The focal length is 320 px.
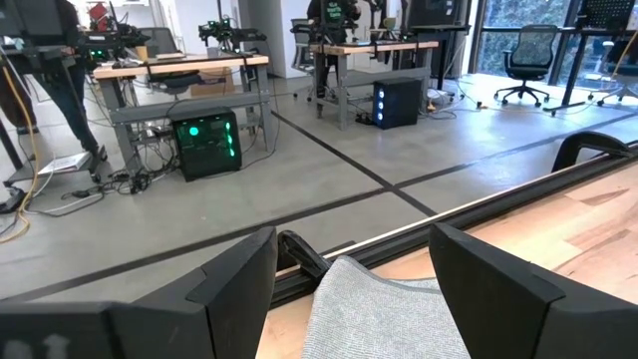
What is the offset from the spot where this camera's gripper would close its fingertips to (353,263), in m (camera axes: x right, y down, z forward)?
(0.020, 0.059, 0.203)

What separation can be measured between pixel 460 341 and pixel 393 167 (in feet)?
7.726

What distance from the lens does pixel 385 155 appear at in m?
2.769

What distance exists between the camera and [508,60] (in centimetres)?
406.3

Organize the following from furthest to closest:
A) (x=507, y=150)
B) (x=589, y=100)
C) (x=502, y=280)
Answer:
(x=589, y=100)
(x=507, y=150)
(x=502, y=280)

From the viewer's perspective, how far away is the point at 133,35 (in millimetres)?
2564

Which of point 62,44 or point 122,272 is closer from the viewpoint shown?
point 122,272

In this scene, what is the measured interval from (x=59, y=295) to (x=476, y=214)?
1.823 metres

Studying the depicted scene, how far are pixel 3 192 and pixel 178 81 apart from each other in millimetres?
1517

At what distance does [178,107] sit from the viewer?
2380mm

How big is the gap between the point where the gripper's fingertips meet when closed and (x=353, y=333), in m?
0.179

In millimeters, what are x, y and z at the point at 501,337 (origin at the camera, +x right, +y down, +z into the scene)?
(39, 34, 70)

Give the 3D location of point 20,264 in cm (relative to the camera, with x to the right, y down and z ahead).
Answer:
(-157.9, 42.9, 167.3)

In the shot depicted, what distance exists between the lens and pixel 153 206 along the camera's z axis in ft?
7.089

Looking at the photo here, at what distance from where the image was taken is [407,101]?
10.949ft

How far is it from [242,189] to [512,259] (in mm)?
2315

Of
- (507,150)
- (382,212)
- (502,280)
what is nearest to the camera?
(502,280)

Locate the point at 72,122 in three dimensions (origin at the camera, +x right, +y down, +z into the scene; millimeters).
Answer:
(-1994, -483, 2547)

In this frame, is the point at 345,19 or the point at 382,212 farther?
the point at 345,19

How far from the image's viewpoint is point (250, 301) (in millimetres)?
79

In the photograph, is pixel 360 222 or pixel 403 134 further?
pixel 403 134

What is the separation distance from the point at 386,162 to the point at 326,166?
1.606ft

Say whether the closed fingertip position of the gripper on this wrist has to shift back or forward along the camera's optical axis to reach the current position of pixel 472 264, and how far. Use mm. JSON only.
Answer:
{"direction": "back", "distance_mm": 29}

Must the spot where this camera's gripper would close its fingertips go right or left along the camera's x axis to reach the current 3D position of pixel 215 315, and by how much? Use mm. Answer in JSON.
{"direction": "left", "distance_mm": 30}

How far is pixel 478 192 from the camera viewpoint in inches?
84.21

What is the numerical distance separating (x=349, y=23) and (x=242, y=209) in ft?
8.340

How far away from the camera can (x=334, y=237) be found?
176.0cm
